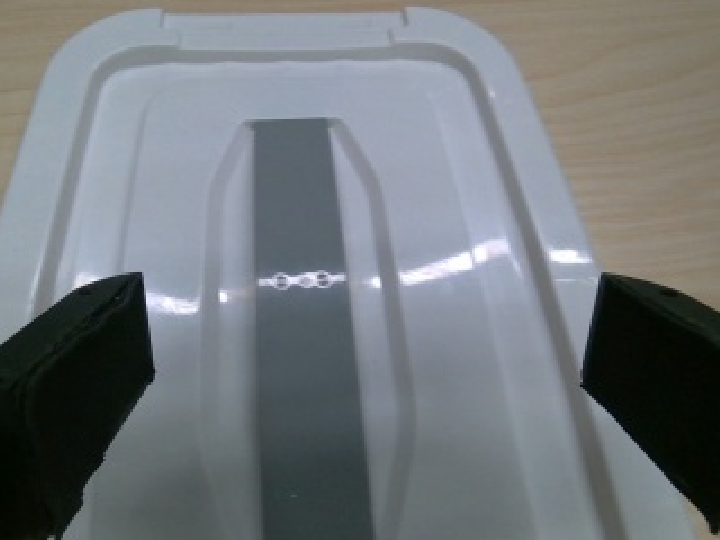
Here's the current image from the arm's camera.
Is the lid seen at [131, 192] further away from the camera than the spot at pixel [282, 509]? Yes
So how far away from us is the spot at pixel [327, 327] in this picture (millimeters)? The estimated depth of the spot at pixel [327, 327] from the camera is 139 mm.
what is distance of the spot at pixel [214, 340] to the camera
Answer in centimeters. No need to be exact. The camera sees the spot at pixel [214, 340] at a depth of 13 cm.
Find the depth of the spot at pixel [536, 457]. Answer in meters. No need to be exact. Measured from the camera, the spot at pixel [536, 457] is 0.13 m away.
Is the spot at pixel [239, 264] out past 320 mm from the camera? No
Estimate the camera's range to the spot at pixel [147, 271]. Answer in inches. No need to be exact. The spot at pixel [147, 271] lies at roughly 5 in from the camera.
